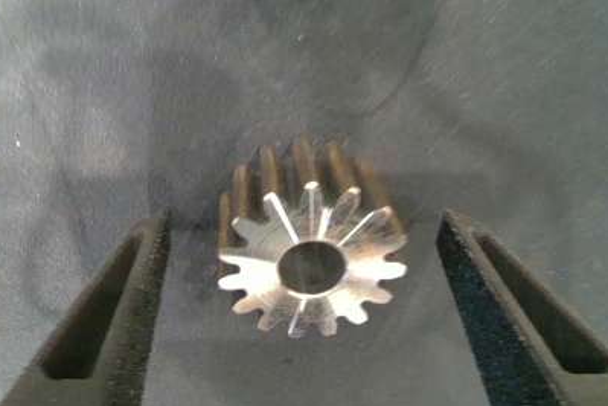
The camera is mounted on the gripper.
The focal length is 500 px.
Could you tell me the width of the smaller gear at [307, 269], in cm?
4.0

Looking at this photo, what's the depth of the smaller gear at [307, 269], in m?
0.113

